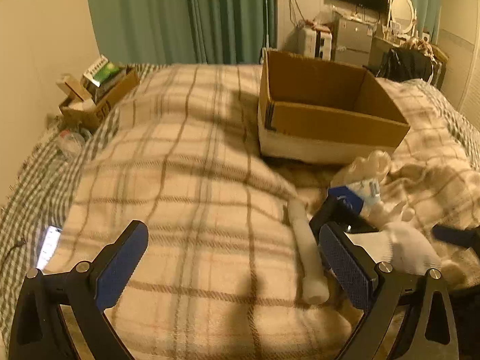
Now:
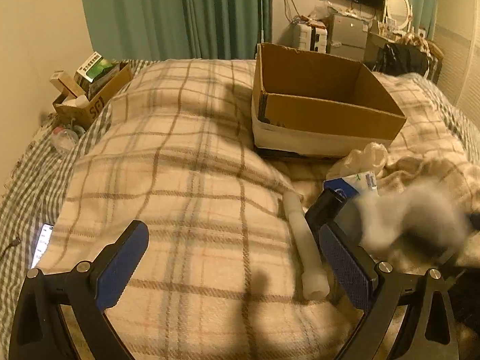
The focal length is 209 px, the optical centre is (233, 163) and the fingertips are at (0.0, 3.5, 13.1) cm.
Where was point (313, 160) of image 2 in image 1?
[317, 167]
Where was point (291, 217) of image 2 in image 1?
[295, 223]
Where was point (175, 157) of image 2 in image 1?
[183, 164]
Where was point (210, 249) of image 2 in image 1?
[218, 255]
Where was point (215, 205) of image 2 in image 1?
[222, 212]
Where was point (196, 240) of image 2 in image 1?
[204, 246]
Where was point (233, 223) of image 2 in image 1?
[240, 229]
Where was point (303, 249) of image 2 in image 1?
[305, 254]
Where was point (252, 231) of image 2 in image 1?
[258, 237]
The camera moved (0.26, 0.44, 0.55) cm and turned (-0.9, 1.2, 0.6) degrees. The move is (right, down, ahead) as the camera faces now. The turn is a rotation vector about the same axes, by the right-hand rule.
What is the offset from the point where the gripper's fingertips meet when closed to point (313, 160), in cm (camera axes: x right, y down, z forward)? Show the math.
Match in image 1: (317, 167)
Lens distortion: small
Without the rotation = (317, 167) rotated by (0.9, -1.2, -0.6) degrees = (312, 163)
Shift in y = 163 - 160 = 3 px, too small to triangulate
Estimated depth ≈ 29.3 cm
Right of the camera ≈ 11.8 cm
Down from the camera ≈ -0.4 cm
From the fingertips = (right, down, depth) - fingertips = (11.8, -0.4, 29.3) - (0.0, 3.5, 13.1) = (11.8, -3.9, 16.2) cm
Between the fingers? no
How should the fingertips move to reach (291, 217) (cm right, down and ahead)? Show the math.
Match in image 1: (295, 223)
Lens distortion: small
Without the rotation = (295, 223) rotated by (0.9, -1.2, -0.6) degrees = (291, 218)
Shift in y = 218 - 217 = 1 px, too small to triangulate
Estimated depth ≈ 19.8 cm
Right of the camera ≈ 5.8 cm
Down from the camera ≈ 5.3 cm
From the fingertips = (right, down, depth) - fingertips = (5.8, 5.3, 19.8) - (0.0, 3.5, 13.1) = (5.8, 1.8, 6.7) cm
Between the fingers? no
